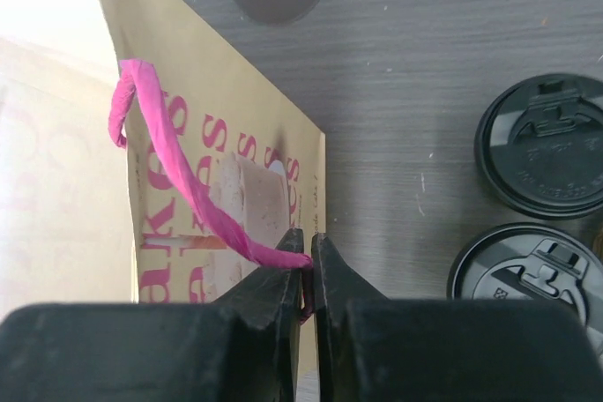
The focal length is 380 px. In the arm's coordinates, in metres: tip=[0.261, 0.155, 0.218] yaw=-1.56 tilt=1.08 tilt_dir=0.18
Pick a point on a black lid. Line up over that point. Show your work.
Black lid: at (525, 261)
Going straight down, the gripper lands at: (377, 254)
Error right in the picture ≈ 0.099 m
Error up in the picture ≈ -0.007 m
Picture right, in the arm's axes = (cos(yaw), sin(yaw)) = (cos(-1.56), sin(-1.56)) = (0.011, -1.000)
Picture up, in the arm's axes = (-sin(yaw), cos(yaw)) = (1.000, 0.011)
Move = error right · picture right + error up · picture up = 0.099 · (0.011, -1.000) + (-0.007) · (1.000, 0.011) = (-0.006, -0.099) m
Target = tip + move = (0.261, 0.155) + (-0.006, -0.099) = (0.255, 0.056) m
Distance to move = √((-0.006)² + (-0.099)²) = 0.099 m
Lined up already (within 0.02 m)? 0.099 ≥ 0.02, so no
